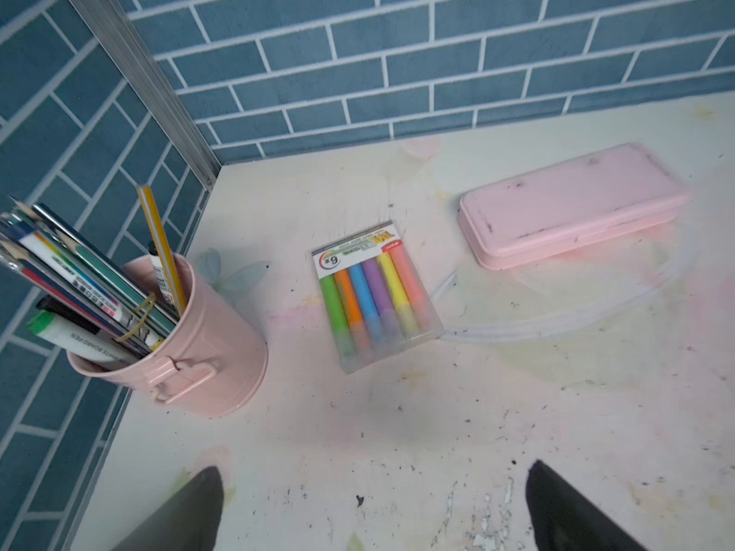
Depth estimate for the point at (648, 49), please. approx. 15.3in
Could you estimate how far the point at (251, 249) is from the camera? approx. 15.5in
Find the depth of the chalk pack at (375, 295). approx. 12.1in
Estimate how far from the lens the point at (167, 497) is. approx. 10.0in
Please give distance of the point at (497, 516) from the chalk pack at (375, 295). approx. 7.5in
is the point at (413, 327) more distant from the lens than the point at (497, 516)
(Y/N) Y
